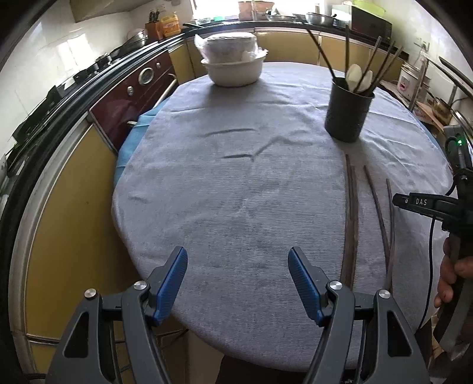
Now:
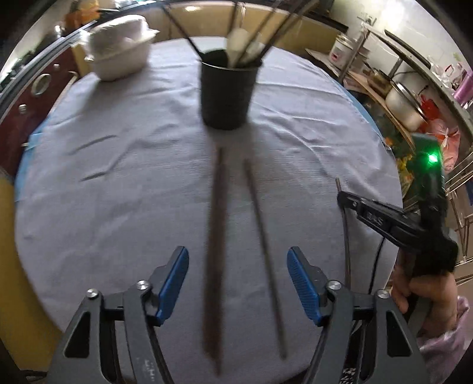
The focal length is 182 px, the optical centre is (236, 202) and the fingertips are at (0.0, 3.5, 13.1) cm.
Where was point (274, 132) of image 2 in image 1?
[378, 149]
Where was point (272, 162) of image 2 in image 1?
[380, 170]
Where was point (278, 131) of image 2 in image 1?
[380, 149]
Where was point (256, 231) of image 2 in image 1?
[376, 217]
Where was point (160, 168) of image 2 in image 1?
[303, 161]
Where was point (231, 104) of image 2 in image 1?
[353, 122]
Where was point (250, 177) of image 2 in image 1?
[368, 178]
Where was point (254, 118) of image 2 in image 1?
[363, 136]
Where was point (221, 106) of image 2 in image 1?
[347, 122]
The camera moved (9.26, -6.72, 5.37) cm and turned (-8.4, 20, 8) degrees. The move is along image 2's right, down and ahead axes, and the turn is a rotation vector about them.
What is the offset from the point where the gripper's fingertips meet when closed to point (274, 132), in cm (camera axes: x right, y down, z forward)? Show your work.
In image 1: (378, 149)
Lens distortion: too large to triangulate
Depth ~ 25.9 cm
Right of the camera ~ 5.9 cm
Down from the camera ~ -10.7 cm
From the fingertips = (right, down, depth) - fingertips = (5.9, -10.7, 25.9) - (0.0, 3.5, 13.1) = (5.9, -14.2, 12.8) cm
Would the fingertips close on that exact spot? no
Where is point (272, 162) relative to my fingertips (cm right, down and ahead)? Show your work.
In image 1: (380, 170)
Lens distortion: too large to triangulate
Depth ~ 23.5 cm
Right of the camera ~ 4.9 cm
Down from the camera ~ -5.4 cm
From the fingertips = (right, down, depth) - fingertips = (4.9, -5.4, 23.5) - (0.0, 3.5, 13.1) = (4.9, -8.9, 10.4) cm
Would the fingertips close on that exact spot? no
